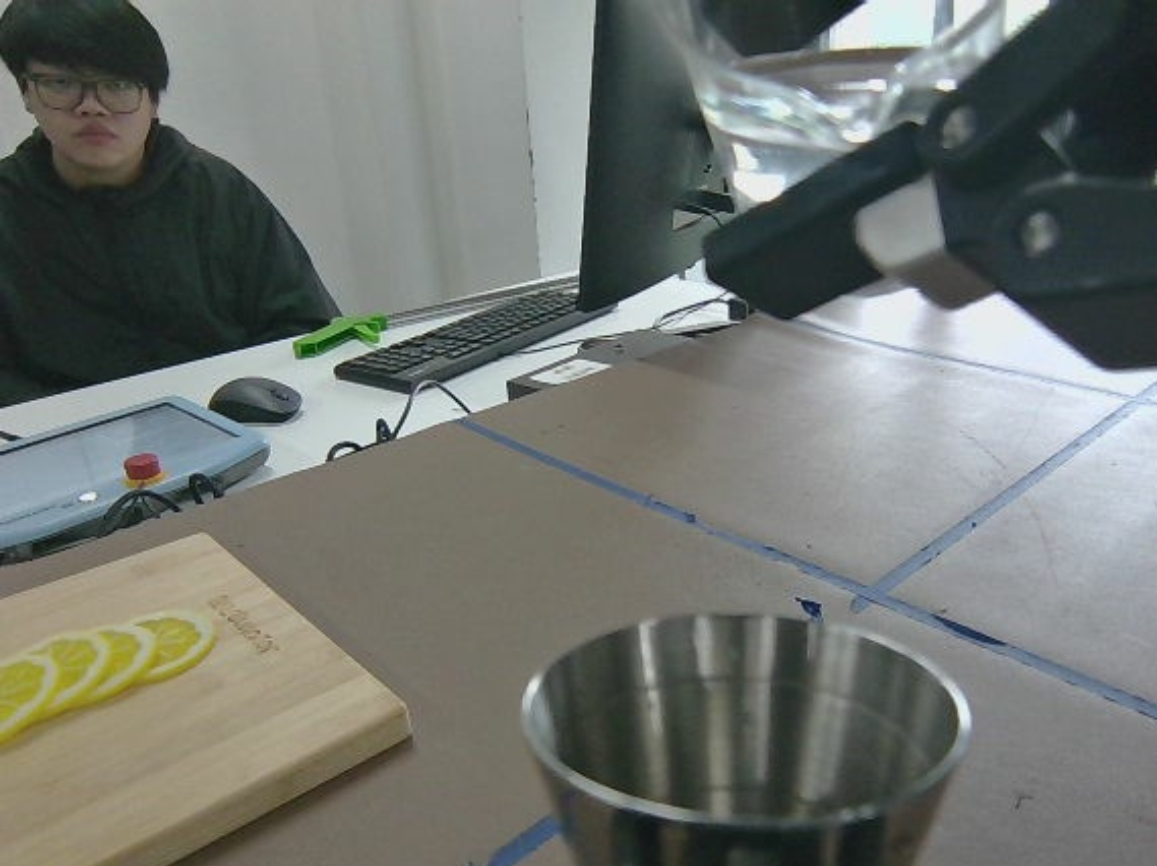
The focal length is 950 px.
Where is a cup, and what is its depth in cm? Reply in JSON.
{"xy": [747, 771], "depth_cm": 15.4}
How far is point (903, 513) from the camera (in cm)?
60.8
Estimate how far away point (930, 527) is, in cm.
59.0
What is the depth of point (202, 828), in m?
0.363
